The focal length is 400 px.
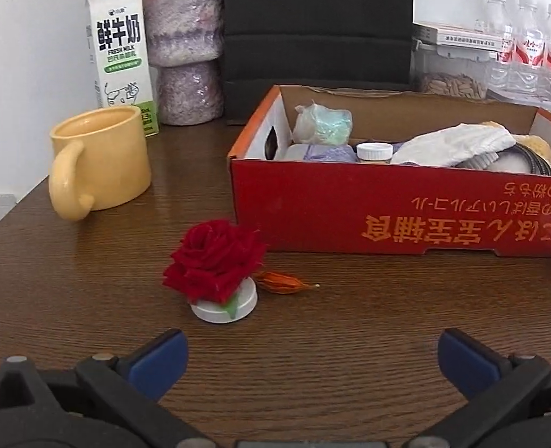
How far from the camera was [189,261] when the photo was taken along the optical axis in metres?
0.22

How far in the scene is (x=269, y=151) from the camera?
35.1cm

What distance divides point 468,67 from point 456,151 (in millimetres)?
303

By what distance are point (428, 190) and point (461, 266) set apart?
2.50 inches

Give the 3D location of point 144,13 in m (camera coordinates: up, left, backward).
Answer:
(0.295, 0.191, -0.484)

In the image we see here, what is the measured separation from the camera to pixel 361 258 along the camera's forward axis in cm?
27.2

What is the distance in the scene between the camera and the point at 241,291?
0.23m

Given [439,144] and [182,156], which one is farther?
[182,156]

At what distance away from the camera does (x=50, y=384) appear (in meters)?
0.08

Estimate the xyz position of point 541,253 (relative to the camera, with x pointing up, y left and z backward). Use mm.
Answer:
(-22, -202, -254)

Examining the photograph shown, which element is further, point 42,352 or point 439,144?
point 439,144

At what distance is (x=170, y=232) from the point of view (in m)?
0.32

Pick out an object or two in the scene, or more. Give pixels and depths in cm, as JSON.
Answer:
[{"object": "white lid", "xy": [208, 311], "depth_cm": 22.2}, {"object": "yellow mug", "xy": [103, 159], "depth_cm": 33.3}, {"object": "small orange dried pod", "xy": [284, 282], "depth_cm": 24.1}, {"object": "red rose", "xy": [215, 260], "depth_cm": 21.6}, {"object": "red cardboard box", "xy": [423, 220], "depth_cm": 25.3}]

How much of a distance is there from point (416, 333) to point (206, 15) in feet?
1.57

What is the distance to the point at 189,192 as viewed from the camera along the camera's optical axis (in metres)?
0.38

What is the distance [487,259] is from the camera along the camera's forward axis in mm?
261

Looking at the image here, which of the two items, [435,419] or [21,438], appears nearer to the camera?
[21,438]

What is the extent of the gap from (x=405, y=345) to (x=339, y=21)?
1.430 feet
